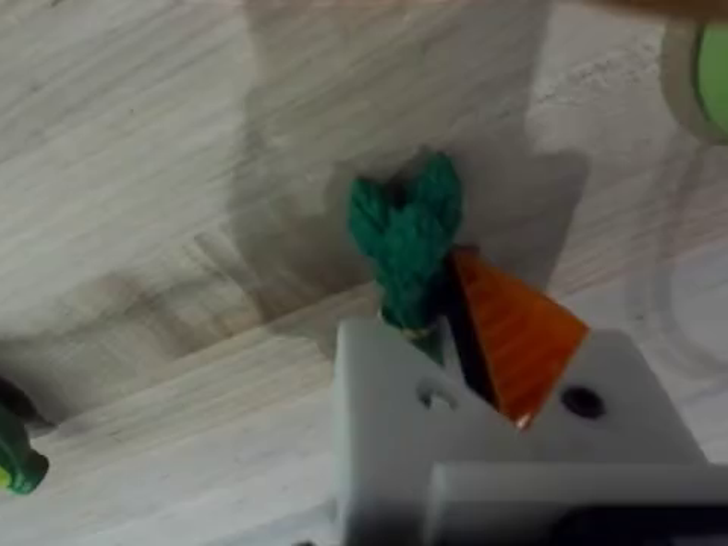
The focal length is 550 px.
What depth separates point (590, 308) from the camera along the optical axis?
212 millimetres

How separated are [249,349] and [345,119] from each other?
87 mm

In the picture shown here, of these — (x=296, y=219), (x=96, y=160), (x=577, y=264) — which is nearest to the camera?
(x=96, y=160)

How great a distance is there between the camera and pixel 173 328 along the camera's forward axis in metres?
0.183

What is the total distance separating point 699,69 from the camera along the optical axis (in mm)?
163

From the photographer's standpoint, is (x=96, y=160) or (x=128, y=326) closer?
(x=96, y=160)

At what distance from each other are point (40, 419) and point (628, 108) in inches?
8.76

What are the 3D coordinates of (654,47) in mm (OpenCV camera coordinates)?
(82, -64, 165)

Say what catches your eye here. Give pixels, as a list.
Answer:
- bare white holder (395, 408)

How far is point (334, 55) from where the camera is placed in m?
0.149

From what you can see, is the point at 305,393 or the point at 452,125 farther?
the point at 305,393

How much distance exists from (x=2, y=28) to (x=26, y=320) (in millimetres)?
90

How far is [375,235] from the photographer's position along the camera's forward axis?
0.598 feet

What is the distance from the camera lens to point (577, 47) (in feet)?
0.528

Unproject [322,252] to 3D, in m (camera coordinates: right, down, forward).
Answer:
(-0.014, -0.007, 0.179)

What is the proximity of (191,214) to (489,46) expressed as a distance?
0.097m

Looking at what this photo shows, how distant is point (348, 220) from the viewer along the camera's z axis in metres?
0.185

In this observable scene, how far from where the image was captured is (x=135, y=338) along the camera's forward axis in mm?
182
